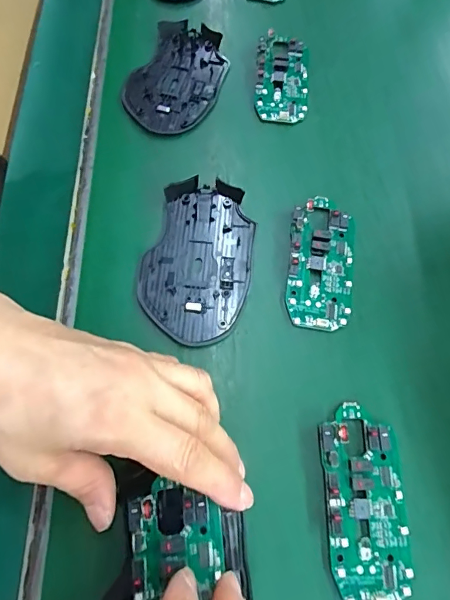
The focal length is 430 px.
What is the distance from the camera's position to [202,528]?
0.802 ft

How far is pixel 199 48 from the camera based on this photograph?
0.35 meters

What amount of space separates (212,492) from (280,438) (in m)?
0.07

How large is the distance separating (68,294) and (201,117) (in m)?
0.18

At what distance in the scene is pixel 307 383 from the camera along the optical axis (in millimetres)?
283

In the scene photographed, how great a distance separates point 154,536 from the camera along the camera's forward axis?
242 millimetres

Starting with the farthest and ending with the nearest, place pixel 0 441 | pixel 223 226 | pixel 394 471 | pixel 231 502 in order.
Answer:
pixel 223 226, pixel 394 471, pixel 231 502, pixel 0 441

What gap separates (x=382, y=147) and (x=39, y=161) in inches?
10.64

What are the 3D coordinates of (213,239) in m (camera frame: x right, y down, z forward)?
(-0.008, -0.045, 0.308)

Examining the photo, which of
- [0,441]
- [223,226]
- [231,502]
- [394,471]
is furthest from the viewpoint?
[223,226]

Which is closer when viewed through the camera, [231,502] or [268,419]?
[231,502]

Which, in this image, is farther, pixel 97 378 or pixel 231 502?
pixel 231 502

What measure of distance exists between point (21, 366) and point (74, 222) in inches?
5.70

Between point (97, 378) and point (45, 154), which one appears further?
point (45, 154)

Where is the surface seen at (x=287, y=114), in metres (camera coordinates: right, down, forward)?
(0.052, -0.155, 0.340)

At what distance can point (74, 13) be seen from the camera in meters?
0.35

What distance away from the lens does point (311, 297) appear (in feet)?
0.98

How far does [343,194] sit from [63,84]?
24.2cm

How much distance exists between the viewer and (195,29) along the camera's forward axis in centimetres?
35.4

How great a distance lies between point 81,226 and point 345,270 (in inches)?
7.62

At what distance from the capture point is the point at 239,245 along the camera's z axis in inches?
12.13

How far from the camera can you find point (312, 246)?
0.30 metres

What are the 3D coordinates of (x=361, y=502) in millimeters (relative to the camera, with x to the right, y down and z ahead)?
(77, 111, 261)
